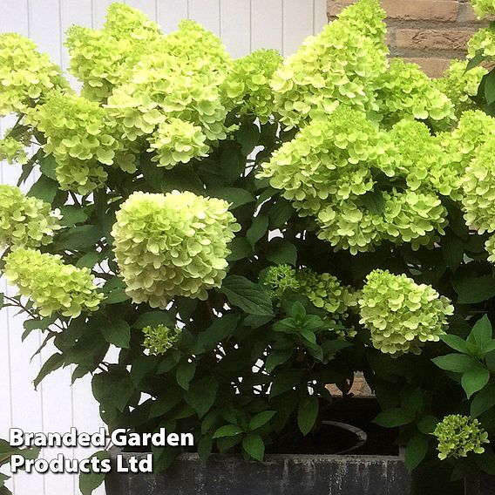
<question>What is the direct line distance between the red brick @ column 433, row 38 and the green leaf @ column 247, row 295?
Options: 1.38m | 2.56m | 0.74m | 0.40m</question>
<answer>1.38m</answer>
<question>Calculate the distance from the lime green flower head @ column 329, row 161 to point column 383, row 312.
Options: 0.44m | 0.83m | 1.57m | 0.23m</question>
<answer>0.23m</answer>
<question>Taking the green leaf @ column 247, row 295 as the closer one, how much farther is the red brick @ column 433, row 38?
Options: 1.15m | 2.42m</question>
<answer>1.15m</answer>
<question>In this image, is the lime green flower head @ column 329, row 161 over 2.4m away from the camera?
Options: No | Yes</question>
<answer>No</answer>
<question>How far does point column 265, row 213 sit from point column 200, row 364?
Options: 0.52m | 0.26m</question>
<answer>0.26m</answer>
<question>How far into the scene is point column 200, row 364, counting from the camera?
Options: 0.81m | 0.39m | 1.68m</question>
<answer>1.68m</answer>
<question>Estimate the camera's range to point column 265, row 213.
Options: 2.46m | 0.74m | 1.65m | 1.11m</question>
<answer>1.65m</answer>
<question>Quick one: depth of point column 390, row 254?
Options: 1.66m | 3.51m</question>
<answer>1.66m</answer>
